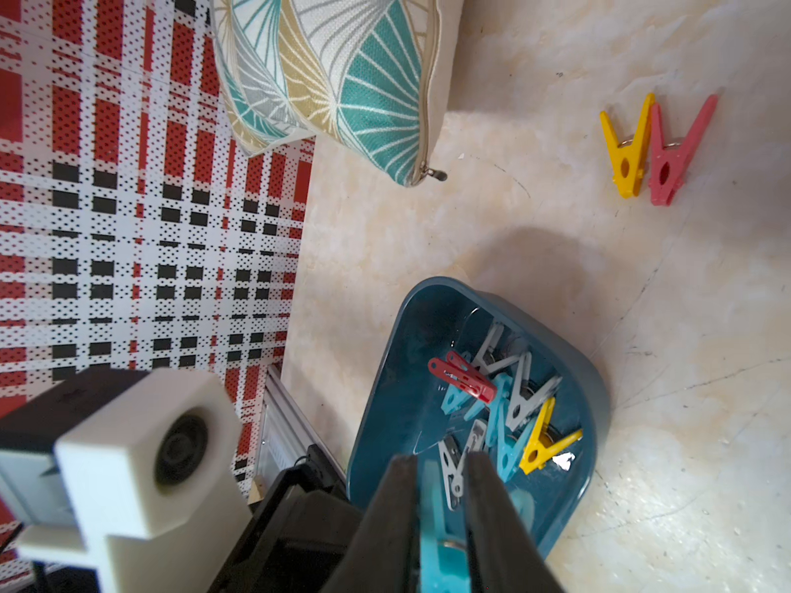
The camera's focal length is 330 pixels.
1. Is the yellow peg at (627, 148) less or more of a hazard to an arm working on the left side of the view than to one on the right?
less
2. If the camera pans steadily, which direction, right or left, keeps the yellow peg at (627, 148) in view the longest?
right
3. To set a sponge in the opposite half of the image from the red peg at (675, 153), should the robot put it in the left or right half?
left
